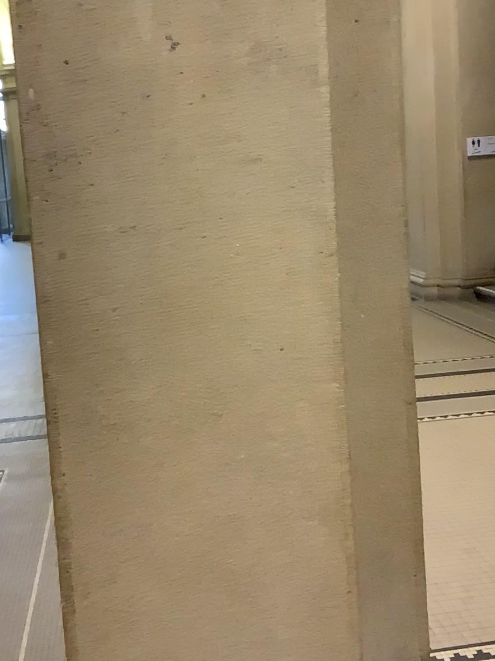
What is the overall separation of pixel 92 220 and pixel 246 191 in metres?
0.27

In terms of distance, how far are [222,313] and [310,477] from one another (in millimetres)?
344

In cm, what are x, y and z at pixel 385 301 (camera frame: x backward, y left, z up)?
(-178, -27, 6)

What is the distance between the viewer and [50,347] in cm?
157

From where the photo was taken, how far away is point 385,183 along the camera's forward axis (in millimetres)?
1720

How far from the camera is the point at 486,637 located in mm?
3072

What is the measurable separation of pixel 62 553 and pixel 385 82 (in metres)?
1.05

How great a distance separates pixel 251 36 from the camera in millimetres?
1508

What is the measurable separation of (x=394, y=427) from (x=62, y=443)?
0.67 meters

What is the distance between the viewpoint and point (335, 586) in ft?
5.60

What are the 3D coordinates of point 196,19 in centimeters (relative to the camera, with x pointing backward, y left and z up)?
(-149, 9, 53)

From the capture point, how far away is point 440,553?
12.3 feet

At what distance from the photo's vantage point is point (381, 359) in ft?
5.85

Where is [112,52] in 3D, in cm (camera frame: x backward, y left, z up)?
(-148, 23, 47)

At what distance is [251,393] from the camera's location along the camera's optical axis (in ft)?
5.31

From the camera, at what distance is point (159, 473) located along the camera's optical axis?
1620 millimetres

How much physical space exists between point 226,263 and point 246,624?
2.17 ft

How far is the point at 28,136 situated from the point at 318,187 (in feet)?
1.69
